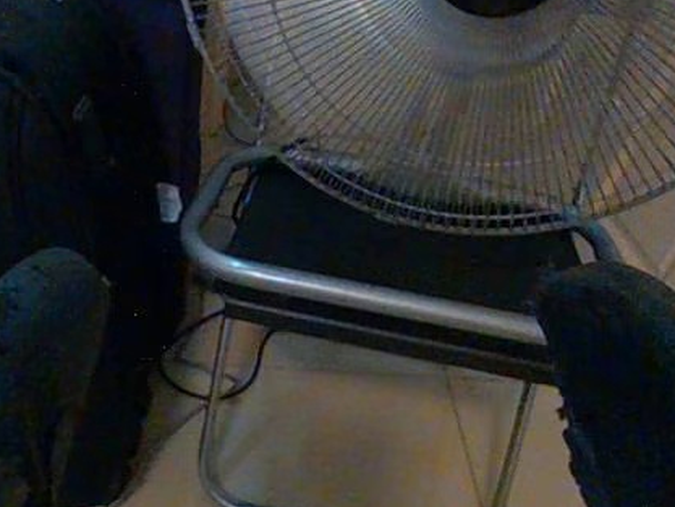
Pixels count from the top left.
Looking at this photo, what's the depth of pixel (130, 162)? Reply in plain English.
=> Depth: 60.8 centimeters.
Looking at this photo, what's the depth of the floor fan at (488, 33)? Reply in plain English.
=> Depth: 44.0 centimeters.
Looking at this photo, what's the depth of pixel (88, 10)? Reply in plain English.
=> Depth: 52.8 centimeters.
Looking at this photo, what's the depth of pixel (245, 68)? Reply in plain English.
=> Depth: 48.6 centimeters.
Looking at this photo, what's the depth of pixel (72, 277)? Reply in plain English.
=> Depth: 8.6 centimeters.
